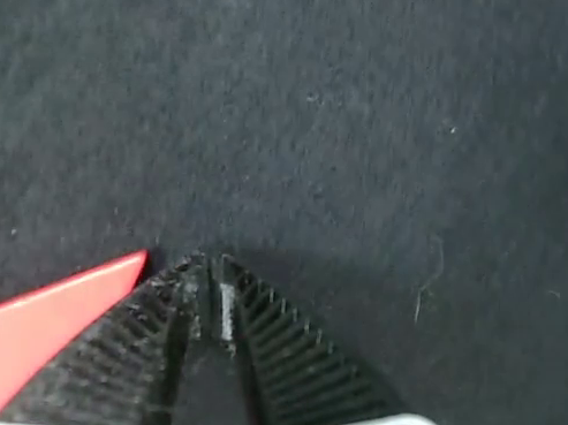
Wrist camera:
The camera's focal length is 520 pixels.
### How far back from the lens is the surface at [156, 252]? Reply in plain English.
Estimated at 5.0 inches.

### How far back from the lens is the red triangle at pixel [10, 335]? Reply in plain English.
Estimated at 4.8 inches.

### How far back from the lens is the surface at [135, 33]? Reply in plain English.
Estimated at 4.7 inches.

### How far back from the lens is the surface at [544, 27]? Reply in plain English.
Estimated at 5.6 inches.

